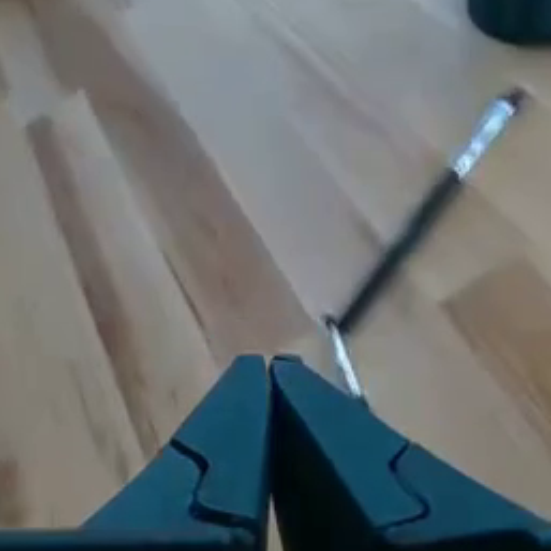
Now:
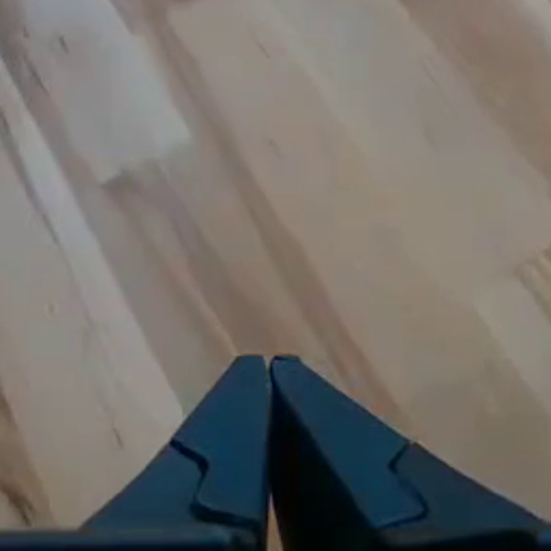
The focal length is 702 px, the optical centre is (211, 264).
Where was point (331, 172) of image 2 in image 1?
hidden
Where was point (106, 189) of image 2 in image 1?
hidden
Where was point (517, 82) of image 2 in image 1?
out of view
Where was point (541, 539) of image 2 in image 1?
on the gripper
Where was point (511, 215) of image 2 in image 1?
out of view
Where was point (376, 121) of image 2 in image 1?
hidden
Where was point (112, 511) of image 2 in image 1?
on the gripper
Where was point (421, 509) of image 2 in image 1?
on the gripper
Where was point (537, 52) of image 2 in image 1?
out of view
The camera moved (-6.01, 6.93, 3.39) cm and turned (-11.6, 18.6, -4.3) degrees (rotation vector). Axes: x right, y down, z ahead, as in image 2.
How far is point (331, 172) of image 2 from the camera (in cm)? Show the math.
Same point in image 1: hidden, so can't triangulate
Depth ≈ 22.1 cm
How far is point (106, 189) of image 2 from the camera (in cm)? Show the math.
Same point in image 1: hidden, so can't triangulate
Depth ≈ 22.4 cm
